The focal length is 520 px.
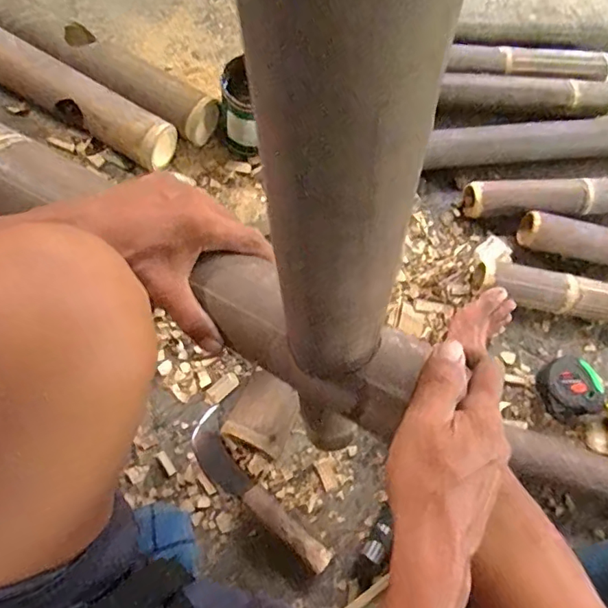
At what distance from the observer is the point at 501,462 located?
0.34 m

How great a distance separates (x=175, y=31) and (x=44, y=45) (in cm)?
21.4

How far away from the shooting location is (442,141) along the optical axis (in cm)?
79.8

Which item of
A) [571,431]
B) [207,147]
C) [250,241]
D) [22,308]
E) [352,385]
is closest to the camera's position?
[22,308]

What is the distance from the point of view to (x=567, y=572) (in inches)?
18.28

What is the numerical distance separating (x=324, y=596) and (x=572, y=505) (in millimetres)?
363

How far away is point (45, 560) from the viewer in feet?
1.06

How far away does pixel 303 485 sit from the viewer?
2.281ft

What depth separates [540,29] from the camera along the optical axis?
902 mm

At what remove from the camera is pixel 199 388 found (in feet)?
2.37

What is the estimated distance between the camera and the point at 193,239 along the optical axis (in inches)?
15.57

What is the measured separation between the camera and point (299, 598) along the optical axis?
2.159 ft

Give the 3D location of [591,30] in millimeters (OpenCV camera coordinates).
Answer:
(497, -472, 910)

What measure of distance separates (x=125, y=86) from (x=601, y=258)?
0.77m

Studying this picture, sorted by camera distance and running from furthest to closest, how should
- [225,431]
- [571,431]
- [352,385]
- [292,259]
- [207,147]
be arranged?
[207,147]
[571,431]
[225,431]
[352,385]
[292,259]

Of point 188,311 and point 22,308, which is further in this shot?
point 188,311

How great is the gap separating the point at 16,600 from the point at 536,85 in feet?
3.15

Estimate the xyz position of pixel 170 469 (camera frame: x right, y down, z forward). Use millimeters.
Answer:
(-175, 217, 684)

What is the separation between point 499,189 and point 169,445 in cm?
61.1

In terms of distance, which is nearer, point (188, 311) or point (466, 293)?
point (188, 311)

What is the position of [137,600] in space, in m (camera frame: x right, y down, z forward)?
(-0.136, 0.242, 0.426)

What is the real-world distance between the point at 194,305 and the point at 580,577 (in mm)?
410

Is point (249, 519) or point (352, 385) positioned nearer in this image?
point (352, 385)
